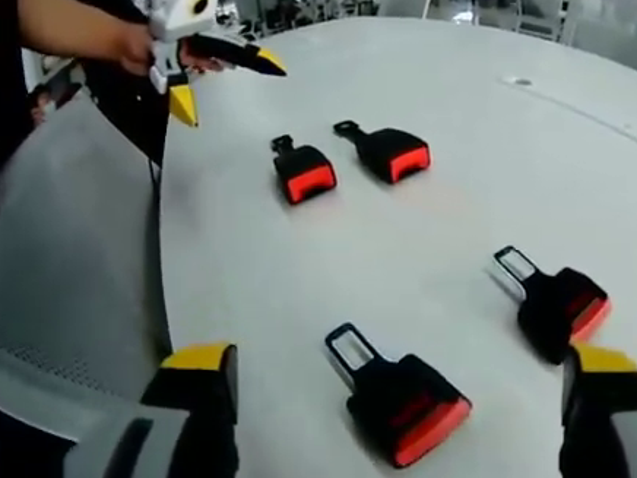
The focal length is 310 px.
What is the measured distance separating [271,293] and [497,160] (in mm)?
259

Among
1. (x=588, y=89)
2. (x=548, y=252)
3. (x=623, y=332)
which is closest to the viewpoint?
(x=623, y=332)

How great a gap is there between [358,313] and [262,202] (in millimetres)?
166

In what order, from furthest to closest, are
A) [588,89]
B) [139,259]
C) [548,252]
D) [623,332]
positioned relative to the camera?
[588,89] → [139,259] → [548,252] → [623,332]

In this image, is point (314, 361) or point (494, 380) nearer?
point (494, 380)

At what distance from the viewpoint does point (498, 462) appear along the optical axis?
0.110 metres

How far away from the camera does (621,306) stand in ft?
0.440

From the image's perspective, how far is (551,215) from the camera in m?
0.209

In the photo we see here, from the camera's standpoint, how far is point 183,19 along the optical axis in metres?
0.255

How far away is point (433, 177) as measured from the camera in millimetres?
279

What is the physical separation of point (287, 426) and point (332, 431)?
27 millimetres

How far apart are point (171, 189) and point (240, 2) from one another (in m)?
6.890

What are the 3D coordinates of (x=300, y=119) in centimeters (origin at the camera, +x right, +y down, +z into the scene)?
(-3.3, -18.1, 44.8)

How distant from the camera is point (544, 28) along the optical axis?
6.643ft

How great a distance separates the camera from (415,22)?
1.082 m

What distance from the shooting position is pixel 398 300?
0.199 meters

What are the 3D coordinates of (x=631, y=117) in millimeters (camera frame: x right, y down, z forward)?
(514, -200, 283)

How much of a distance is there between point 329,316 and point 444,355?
0.262 ft

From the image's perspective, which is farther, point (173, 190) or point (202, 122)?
point (202, 122)

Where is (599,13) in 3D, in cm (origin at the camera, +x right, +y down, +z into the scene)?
(89.0, -75.9, 48.2)

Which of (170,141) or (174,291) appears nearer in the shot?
(174,291)

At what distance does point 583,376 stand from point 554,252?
162mm

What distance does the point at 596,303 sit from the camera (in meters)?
0.121
